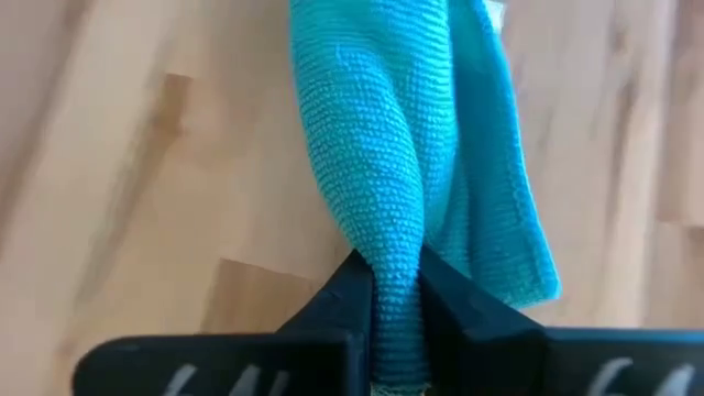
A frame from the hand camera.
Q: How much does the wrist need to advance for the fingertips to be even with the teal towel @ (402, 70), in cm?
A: About 0.9 cm.
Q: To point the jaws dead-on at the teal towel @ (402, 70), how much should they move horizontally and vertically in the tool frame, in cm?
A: Right 0.3 cm and up 5.4 cm.
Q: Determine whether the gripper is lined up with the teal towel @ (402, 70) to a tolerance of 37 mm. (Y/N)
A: N.
